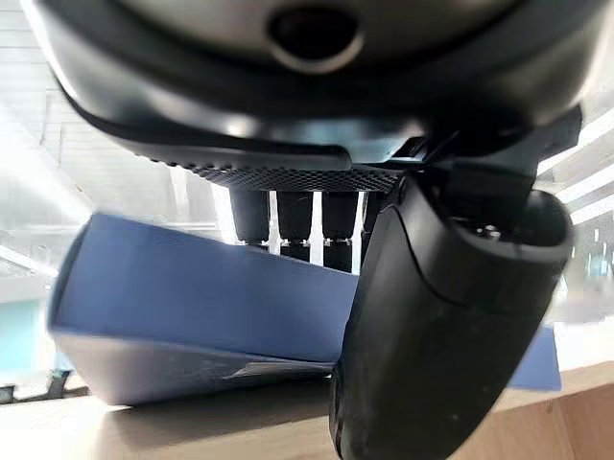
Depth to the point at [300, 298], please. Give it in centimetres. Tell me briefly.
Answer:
The z-distance from the camera to the point at [300, 298] is 10.5 cm.
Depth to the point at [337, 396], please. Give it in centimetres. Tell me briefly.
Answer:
The z-distance from the camera to the point at [337, 396] is 8.5 cm.
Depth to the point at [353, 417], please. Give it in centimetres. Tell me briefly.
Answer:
The z-distance from the camera to the point at [353, 417] is 7.6 cm.
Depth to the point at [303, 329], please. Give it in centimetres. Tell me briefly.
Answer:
The z-distance from the camera to the point at [303, 329] is 10.1 cm.
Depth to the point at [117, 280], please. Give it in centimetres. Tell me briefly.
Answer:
The z-distance from the camera to the point at [117, 280] is 8.1 cm.
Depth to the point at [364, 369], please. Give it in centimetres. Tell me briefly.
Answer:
The z-distance from the camera to the point at [364, 369] is 7.1 cm.
